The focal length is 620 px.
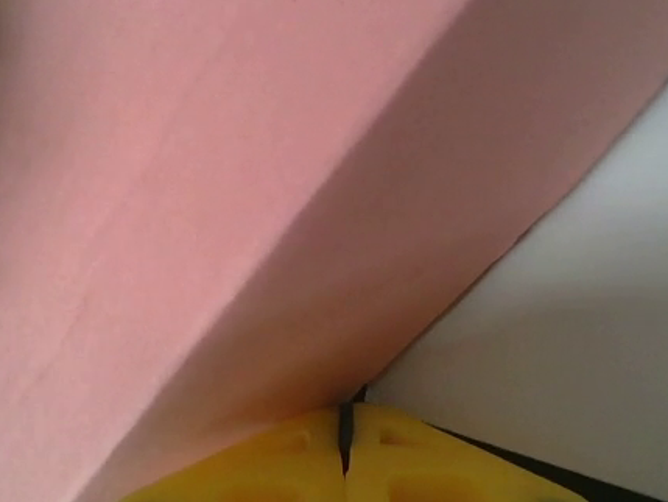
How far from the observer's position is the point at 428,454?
0.075 m

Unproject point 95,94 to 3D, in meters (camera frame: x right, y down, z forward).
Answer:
(-0.030, -0.020, 0.077)

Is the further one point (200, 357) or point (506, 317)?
point (506, 317)

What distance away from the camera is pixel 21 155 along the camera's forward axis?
0.087 metres

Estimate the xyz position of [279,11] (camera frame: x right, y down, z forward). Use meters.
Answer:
(-0.005, -0.023, 0.058)

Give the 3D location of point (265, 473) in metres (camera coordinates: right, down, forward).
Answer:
(-0.008, 0.025, 0.072)

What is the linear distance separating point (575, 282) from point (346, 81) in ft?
0.149

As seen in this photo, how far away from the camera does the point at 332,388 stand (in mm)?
89

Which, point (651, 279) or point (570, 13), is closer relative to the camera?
point (570, 13)

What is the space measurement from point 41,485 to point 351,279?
4.9 cm

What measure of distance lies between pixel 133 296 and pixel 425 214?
1.34 inches

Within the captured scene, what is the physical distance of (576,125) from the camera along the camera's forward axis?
0.225ft

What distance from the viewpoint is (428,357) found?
9.2cm

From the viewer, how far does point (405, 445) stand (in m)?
0.080

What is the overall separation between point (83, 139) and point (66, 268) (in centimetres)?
1.7

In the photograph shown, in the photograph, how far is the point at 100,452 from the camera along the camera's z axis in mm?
71

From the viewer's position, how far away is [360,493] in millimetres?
66

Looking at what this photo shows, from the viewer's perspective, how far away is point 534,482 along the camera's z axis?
0.224 ft

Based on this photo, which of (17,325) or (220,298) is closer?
(220,298)

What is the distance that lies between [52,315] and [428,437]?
5.1 centimetres
